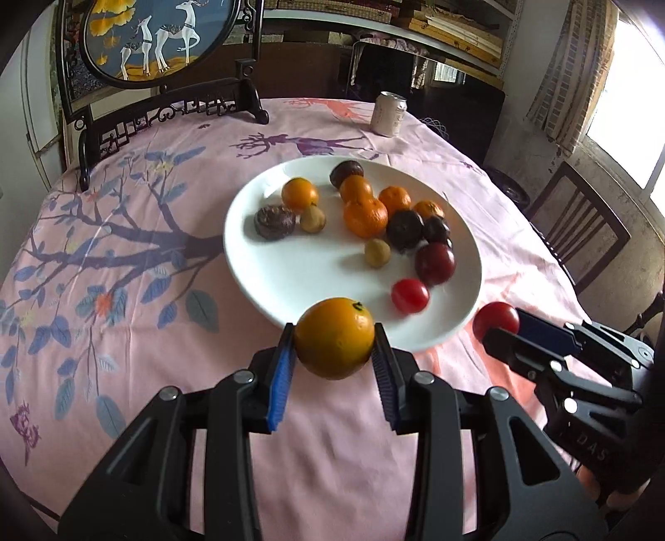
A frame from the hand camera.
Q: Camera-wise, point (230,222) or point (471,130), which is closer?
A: Point (230,222).
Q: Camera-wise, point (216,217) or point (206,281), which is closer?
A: Point (206,281).
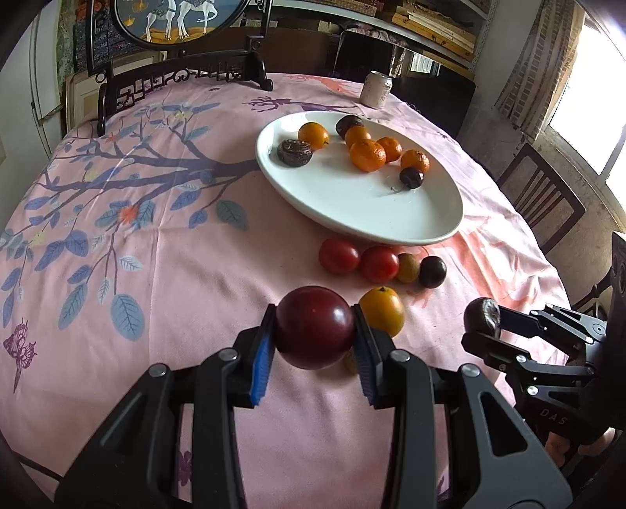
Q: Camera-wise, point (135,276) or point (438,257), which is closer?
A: Point (135,276).
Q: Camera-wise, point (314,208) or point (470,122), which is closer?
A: Point (314,208).
